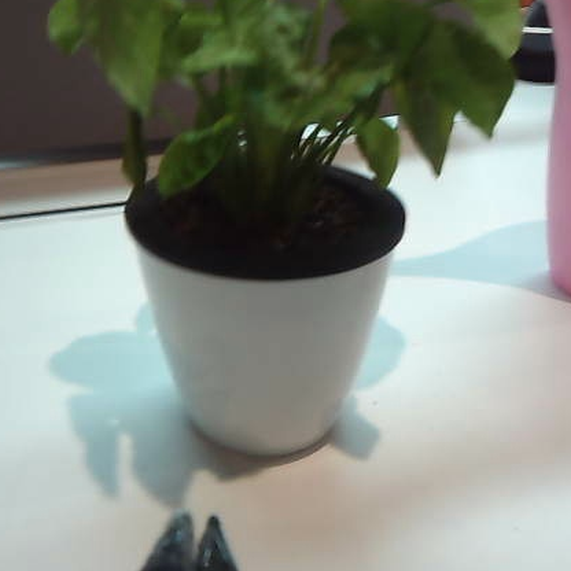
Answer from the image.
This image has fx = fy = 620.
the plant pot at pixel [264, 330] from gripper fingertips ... 16.8 centimetres
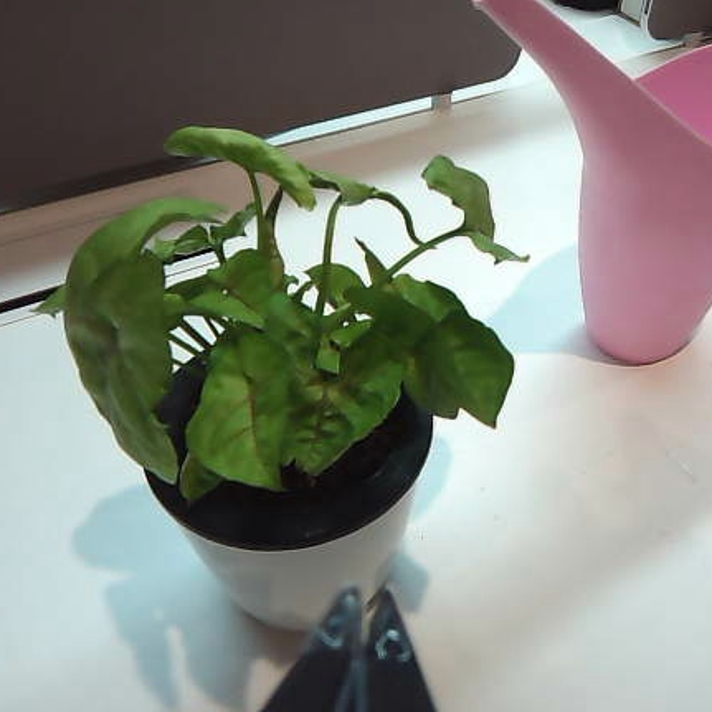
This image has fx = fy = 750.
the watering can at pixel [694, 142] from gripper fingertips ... 36.9 centimetres
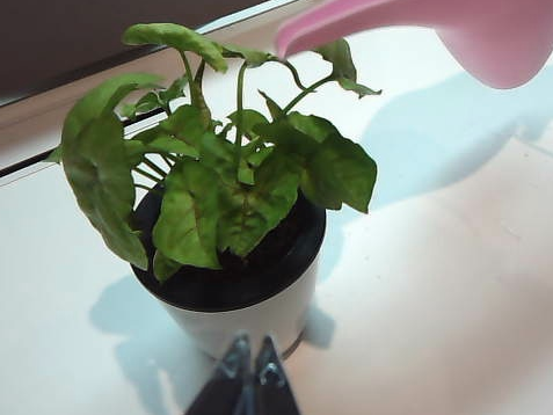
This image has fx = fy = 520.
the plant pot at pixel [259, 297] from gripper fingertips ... 22.4 centimetres
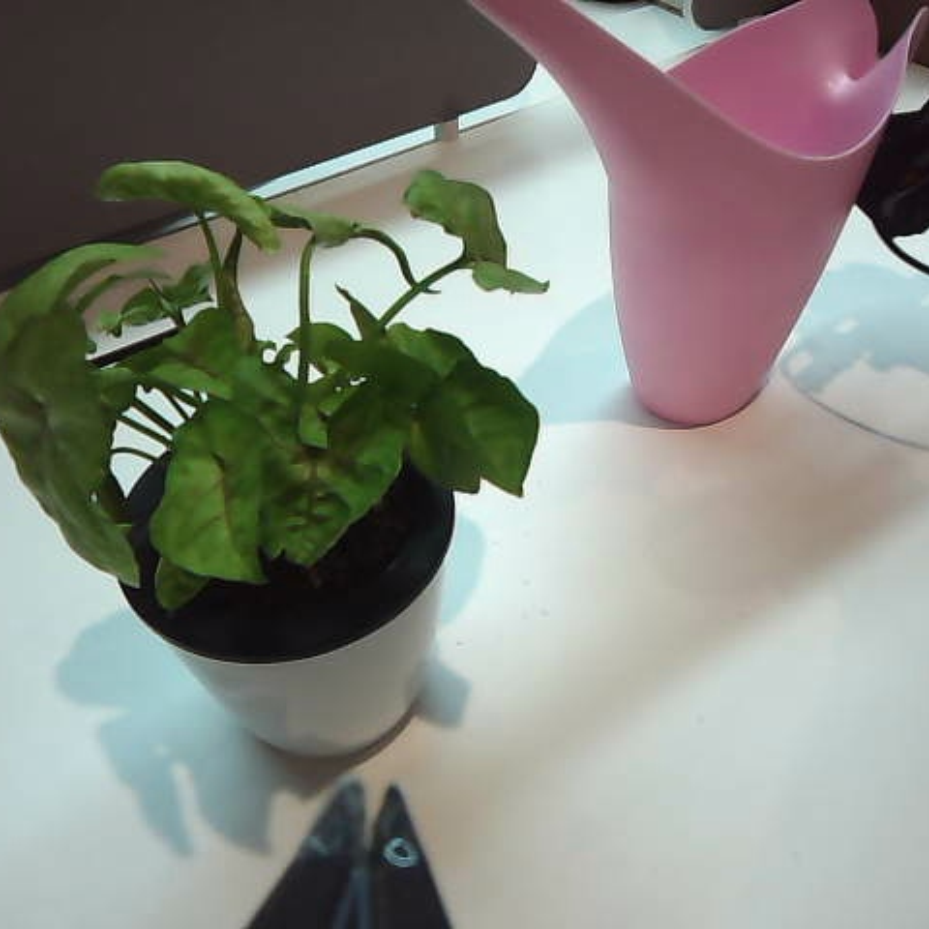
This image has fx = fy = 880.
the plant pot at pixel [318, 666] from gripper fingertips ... 22.5 centimetres
